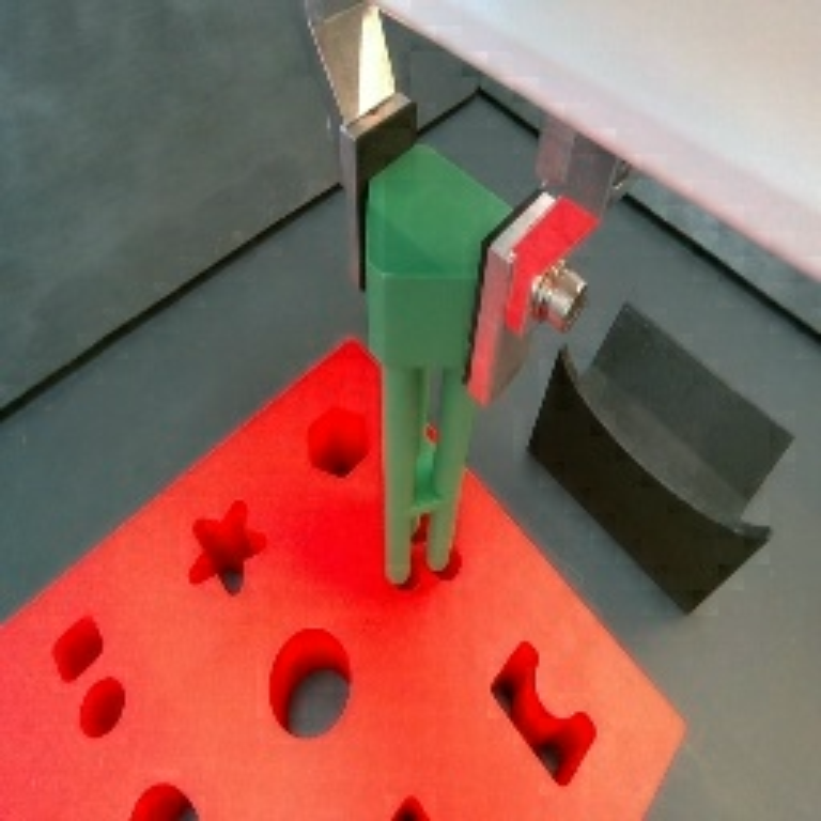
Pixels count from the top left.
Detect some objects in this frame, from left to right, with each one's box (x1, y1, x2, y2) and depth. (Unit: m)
red board with holes: [0, 343, 683, 821], 0.224 m
black curved block: [529, 305, 792, 613], 0.331 m

